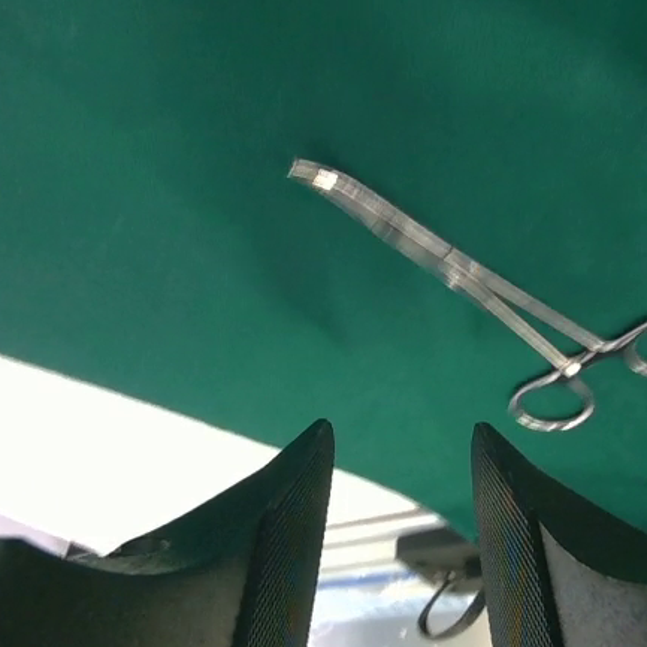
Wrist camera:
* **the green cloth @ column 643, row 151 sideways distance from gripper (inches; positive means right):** 1.9
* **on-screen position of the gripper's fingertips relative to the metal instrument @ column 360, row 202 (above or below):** below
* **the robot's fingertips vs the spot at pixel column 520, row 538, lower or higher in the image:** higher
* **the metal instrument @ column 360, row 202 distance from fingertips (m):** 0.058
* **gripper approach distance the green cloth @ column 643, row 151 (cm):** 2.3
